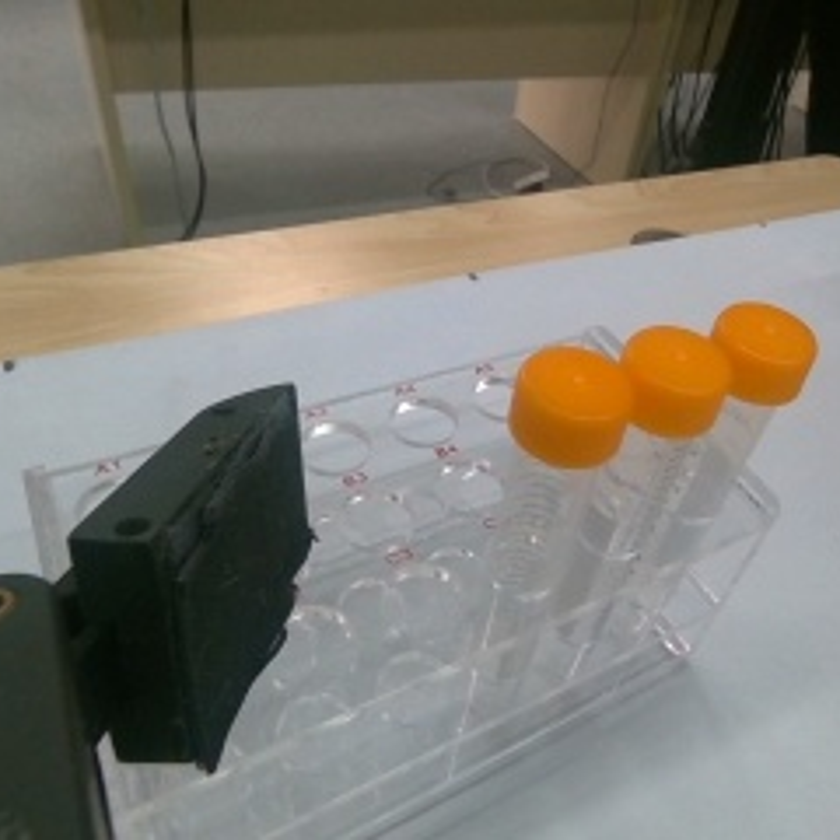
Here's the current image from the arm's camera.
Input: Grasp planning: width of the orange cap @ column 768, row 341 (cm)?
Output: About 1.9 cm.
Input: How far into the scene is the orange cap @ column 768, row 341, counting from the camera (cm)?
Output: 14.9 cm from the camera.
